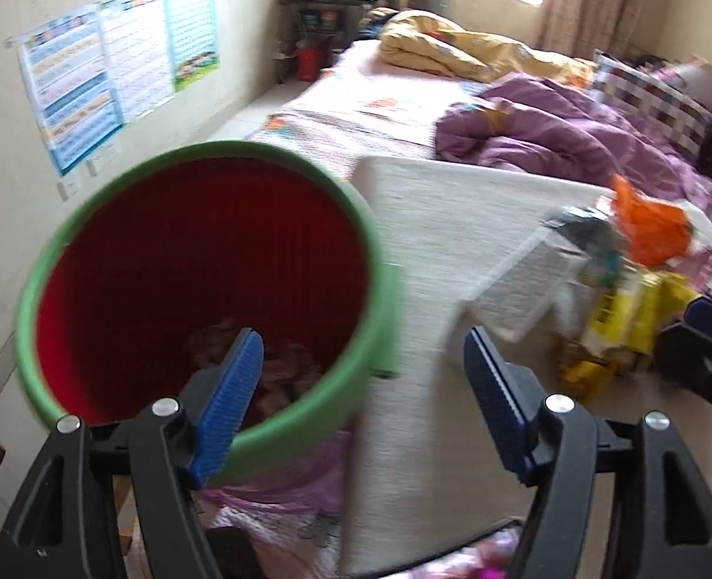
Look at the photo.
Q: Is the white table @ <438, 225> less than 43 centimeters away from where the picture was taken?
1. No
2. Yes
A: 2
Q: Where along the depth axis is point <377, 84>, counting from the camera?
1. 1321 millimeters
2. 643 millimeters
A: 1
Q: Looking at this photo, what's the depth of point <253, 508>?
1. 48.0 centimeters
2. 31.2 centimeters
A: 1
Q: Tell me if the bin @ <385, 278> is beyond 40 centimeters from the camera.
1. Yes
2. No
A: 2
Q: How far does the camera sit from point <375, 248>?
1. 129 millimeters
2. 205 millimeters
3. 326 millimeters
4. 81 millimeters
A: 2
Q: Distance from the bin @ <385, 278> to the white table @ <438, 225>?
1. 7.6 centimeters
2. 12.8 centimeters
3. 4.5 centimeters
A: 2
